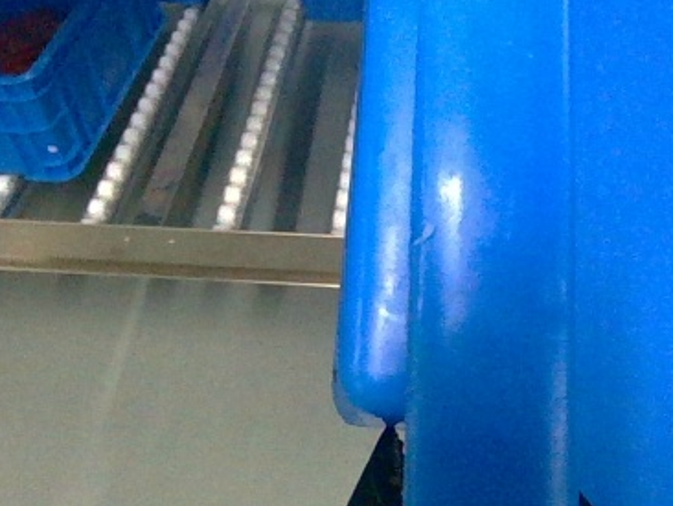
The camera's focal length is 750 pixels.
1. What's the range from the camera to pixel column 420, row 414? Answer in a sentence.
As far as I can tell, pixel column 420, row 414 is 7 cm from the camera.
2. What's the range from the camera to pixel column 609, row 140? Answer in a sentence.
As far as I can tell, pixel column 609, row 140 is 23 cm from the camera.
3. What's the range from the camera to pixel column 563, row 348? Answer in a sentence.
As far as I can tell, pixel column 563, row 348 is 7 cm from the camera.
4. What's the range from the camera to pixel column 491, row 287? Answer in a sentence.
As far as I can tell, pixel column 491, row 287 is 7 cm from the camera.
